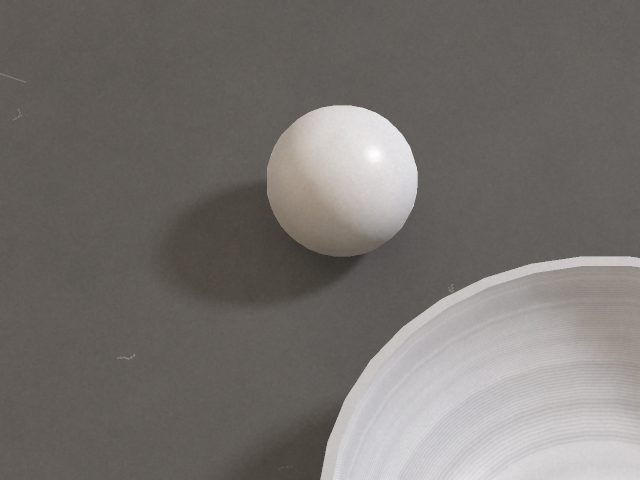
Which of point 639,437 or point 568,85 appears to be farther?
point 568,85

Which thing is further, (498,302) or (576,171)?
(576,171)

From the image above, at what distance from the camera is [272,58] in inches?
26.84

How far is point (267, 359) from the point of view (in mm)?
619

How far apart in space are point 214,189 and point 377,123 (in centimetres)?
6.0

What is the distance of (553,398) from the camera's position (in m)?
0.601

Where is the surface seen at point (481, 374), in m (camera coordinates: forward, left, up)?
(0.595, -0.043, -0.036)

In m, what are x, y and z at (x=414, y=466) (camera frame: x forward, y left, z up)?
(0.583, -0.024, -0.059)

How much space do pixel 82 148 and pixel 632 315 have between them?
0.172 m

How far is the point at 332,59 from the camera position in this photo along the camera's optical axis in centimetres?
68.2

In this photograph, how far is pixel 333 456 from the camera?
0.553 m

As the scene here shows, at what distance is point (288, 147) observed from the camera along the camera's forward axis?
0.616 m

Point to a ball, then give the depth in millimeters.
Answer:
(342, 180), 608 millimeters

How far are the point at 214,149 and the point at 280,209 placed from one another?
50 mm

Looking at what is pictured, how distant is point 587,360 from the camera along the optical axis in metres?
0.601

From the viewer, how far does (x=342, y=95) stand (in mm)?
674

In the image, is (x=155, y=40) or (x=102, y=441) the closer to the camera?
(x=102, y=441)
